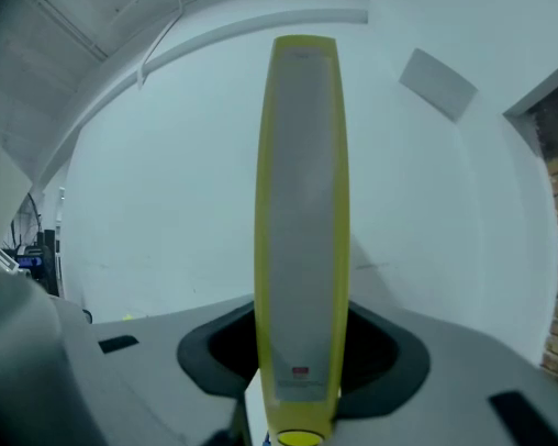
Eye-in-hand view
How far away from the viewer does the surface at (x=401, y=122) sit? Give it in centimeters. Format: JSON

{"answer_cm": 35.1}

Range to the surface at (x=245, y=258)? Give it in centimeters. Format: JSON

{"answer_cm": 41.2}

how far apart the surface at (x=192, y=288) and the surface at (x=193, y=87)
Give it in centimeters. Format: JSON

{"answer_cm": 74.2}

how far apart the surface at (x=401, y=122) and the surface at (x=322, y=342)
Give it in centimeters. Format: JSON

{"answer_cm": 55.5}

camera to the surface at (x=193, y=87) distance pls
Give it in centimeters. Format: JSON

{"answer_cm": 53.6}

